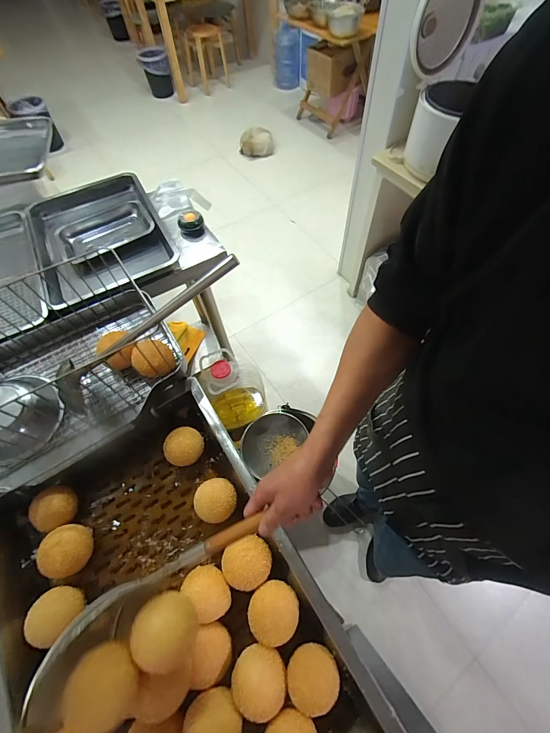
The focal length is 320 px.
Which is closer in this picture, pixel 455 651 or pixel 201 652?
pixel 201 652

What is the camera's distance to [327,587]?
1.149 metres

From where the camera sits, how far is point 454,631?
106.0cm

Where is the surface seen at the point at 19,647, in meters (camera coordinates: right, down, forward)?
(-0.429, 0.477, 0.588)

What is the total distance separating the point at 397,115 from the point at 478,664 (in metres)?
1.822

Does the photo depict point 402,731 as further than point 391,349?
Yes

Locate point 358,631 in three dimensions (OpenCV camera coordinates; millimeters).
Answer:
(281, 865, 1068)

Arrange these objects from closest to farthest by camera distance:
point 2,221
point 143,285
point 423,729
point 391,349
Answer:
1. point 391,349
2. point 423,729
3. point 143,285
4. point 2,221

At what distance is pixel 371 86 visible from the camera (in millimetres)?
1121

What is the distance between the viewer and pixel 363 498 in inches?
47.01

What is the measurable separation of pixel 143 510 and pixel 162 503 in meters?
0.038

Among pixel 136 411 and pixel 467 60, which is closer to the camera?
pixel 136 411

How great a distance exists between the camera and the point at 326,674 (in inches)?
19.67

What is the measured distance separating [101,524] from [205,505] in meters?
0.231

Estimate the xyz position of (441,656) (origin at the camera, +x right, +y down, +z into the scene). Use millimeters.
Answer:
(535, 918, 1021)

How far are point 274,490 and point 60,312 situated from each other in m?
0.648

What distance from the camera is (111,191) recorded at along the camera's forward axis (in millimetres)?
1043

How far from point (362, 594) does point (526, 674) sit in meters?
0.521

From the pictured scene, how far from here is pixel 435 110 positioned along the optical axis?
37.32 inches

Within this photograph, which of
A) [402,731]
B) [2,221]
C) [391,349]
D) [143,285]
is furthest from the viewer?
[2,221]

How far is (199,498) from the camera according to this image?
0.639 m

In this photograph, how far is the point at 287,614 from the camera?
1.811 feet

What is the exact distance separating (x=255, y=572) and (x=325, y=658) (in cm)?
16.5
